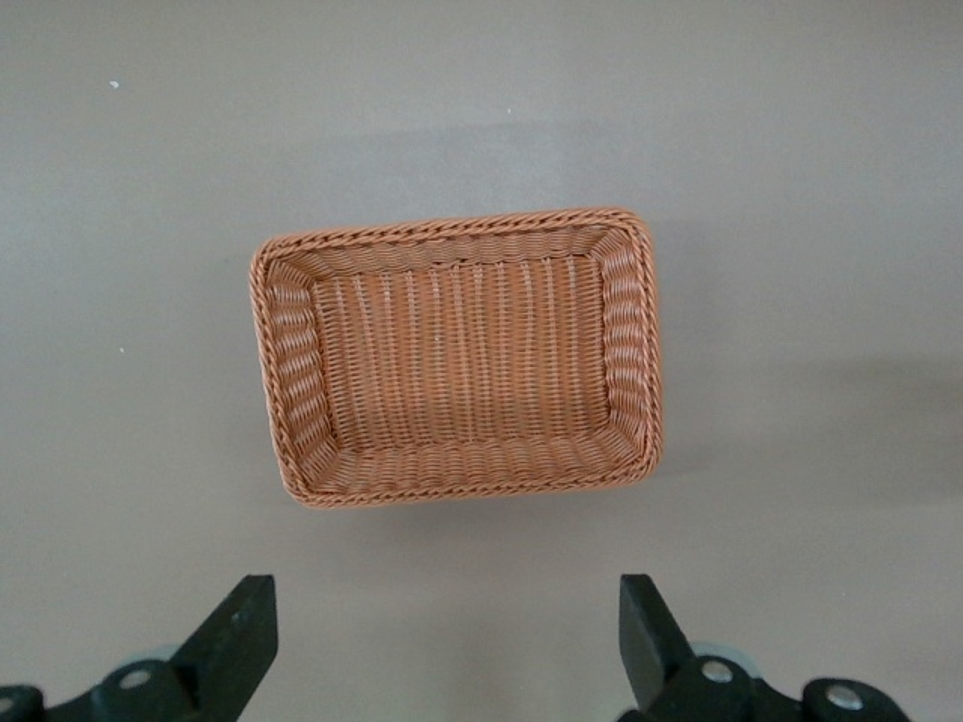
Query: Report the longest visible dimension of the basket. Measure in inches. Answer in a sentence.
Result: I'd guess 13.3 inches.
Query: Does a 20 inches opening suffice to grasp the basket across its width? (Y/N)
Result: Y
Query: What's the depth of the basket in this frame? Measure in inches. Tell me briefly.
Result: About 21.9 inches.
